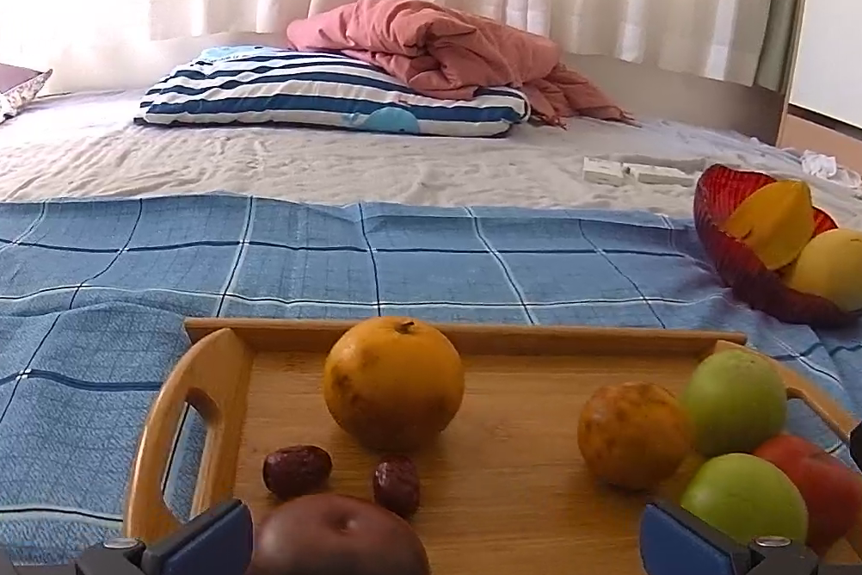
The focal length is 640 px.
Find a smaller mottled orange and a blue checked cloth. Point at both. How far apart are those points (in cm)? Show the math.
Smaller mottled orange: pixel (635, 435), depth ~ 27.5 cm
Blue checked cloth: pixel (24, 341), depth ~ 34.6 cm
Offset across the image ~ 35.7 cm
Depth offset = 34.6 - 27.5 = 7.1 cm
Distance = sqrt(offset across the image**2 + depth offset**2) = sqrt(35.7**2 + 7.1**2) = 36.4 cm
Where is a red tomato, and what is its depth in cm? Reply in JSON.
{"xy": [820, 487], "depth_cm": 25.0}
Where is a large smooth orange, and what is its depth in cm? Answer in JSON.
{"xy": [394, 384], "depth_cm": 28.0}
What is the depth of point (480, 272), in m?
0.52
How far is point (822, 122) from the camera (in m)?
1.43
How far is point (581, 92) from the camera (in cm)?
142.7
